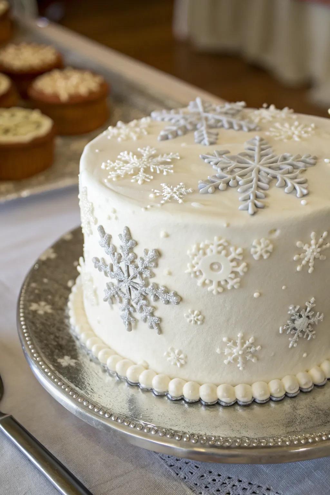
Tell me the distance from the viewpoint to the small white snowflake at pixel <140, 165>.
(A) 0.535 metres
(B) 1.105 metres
(A)
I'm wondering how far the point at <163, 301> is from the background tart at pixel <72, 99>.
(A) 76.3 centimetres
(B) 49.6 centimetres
(B)
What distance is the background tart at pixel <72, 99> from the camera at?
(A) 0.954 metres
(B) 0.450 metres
(A)
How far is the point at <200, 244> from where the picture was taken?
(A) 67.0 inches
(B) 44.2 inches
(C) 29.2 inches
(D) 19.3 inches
(D)
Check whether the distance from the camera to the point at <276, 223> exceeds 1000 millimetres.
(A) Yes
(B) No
(B)
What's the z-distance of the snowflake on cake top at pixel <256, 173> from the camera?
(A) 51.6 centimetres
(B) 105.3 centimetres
(A)
